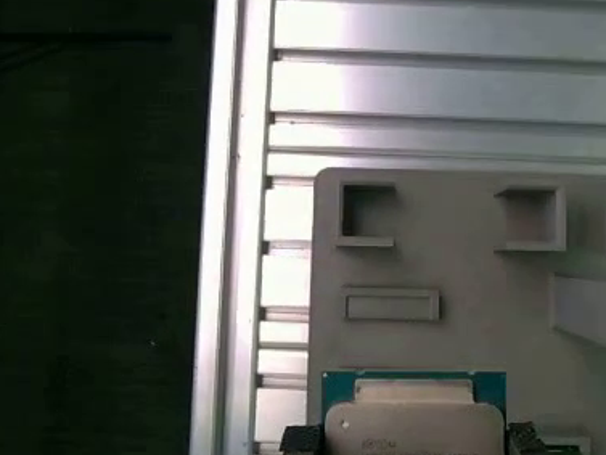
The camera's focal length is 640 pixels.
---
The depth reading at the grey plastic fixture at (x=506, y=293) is 0.372 metres.
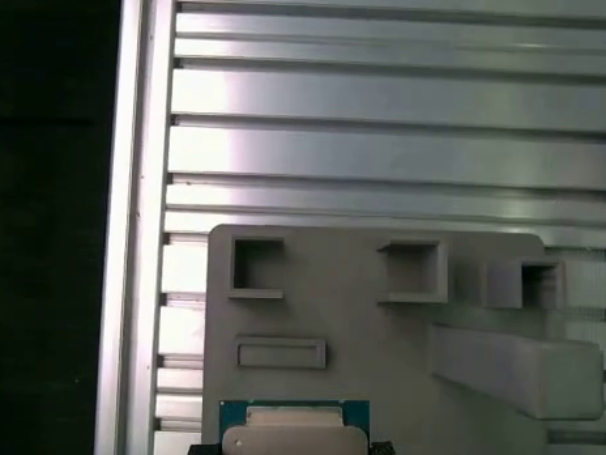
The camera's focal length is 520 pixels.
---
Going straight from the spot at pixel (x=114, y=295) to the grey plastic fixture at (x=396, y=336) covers 0.184 metres.
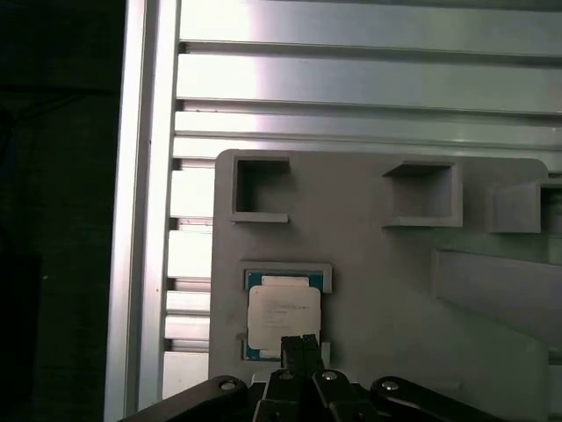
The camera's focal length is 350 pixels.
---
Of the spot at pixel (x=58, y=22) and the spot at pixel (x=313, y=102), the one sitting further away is the spot at pixel (x=58, y=22).
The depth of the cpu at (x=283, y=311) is 0.208 metres.
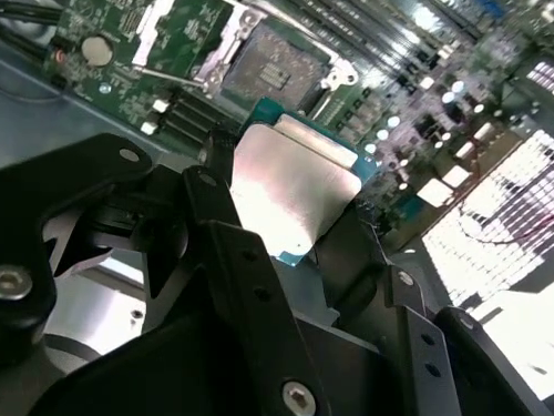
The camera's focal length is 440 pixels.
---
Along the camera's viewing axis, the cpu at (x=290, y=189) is 0.144 metres out.
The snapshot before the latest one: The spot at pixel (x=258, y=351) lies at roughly 0.211 metres from the camera.
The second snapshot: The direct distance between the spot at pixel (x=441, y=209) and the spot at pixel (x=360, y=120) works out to 0.080 metres.
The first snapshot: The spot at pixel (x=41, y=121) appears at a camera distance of 1.309 metres.
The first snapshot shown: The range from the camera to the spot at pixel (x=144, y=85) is 1.290 metres.
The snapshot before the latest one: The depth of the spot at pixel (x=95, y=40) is 1.097 metres.
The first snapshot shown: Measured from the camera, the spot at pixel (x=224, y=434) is 0.398 metres away.
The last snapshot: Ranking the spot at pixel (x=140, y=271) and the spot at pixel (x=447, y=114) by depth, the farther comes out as the spot at pixel (x=447, y=114).
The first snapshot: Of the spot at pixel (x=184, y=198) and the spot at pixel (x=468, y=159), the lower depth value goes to the spot at pixel (x=468, y=159).
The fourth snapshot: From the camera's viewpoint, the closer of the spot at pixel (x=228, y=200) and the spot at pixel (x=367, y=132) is the spot at pixel (x=228, y=200).
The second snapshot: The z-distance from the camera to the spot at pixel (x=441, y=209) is 0.355 metres.
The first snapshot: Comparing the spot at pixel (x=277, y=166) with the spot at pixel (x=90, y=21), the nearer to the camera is the spot at pixel (x=277, y=166).
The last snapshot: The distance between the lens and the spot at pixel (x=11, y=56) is 0.303 metres.
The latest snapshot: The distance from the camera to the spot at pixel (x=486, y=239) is 0.432 metres.
